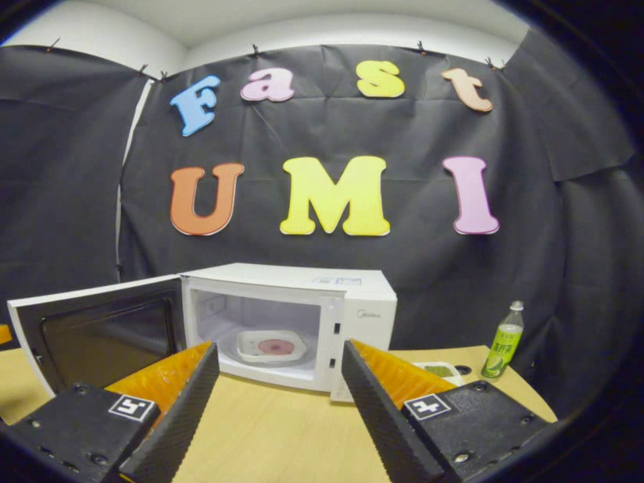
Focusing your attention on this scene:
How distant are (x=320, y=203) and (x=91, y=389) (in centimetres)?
79.0

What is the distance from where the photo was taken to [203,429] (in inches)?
9.97

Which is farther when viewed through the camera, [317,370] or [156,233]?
[156,233]

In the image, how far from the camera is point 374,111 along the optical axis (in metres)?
0.808

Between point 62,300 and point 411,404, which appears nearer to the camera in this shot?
point 411,404

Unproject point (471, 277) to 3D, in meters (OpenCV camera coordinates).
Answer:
(0.512, 0.127, 0.727)

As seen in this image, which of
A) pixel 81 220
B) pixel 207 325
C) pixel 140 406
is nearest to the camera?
pixel 140 406

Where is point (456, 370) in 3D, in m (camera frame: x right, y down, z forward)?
(0.344, 0.336, 0.465)

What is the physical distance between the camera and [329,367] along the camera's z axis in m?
0.398

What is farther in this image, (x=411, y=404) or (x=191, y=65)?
(x=191, y=65)

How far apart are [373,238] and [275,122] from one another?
60.1 cm

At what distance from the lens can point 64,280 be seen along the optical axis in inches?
22.21

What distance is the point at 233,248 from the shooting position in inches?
31.84

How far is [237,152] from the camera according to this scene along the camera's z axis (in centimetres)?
83.8

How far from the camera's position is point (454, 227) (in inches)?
28.82

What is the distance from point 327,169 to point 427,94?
1.913 ft

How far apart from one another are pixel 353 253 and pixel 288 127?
0.568 metres

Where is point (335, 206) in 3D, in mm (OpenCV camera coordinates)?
(47, -127, 800)

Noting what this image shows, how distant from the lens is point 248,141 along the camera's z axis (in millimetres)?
836

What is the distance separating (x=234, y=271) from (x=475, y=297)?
769 millimetres

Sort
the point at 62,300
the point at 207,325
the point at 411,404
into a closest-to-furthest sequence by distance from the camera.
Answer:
1. the point at 411,404
2. the point at 62,300
3. the point at 207,325

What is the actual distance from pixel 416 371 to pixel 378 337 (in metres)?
0.276

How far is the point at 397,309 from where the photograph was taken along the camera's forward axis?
74.7cm
